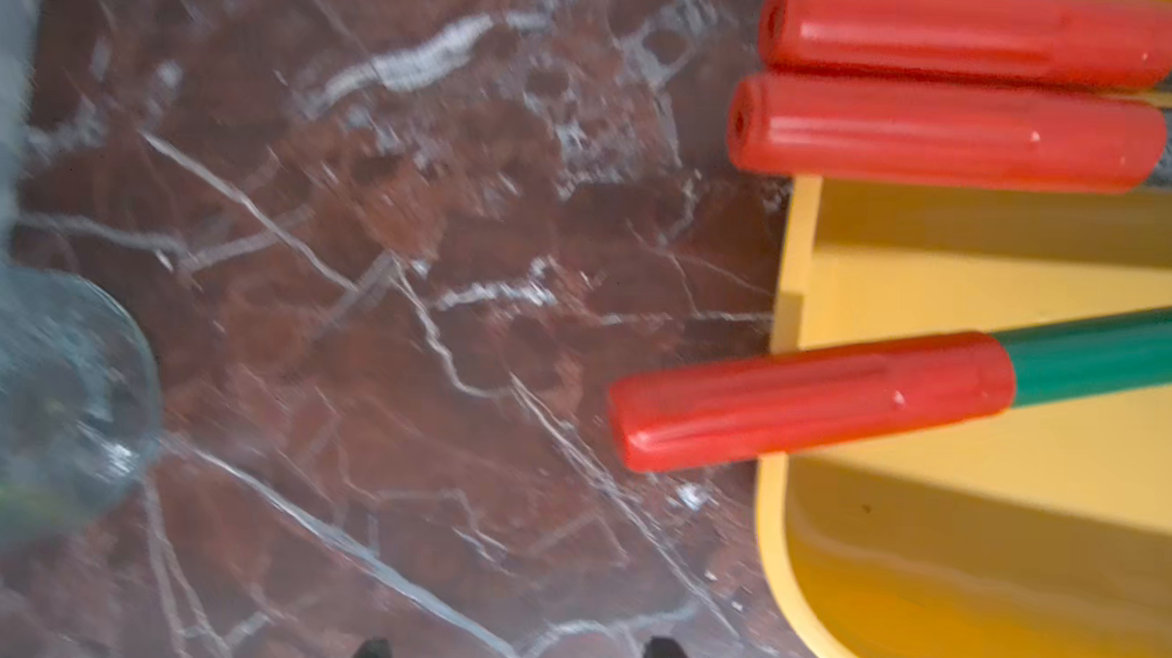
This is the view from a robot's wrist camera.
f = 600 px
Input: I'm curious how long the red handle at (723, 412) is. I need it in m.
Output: Probably 0.111 m.
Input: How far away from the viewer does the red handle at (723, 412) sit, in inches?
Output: It's roughly 6.3 in from the lens.
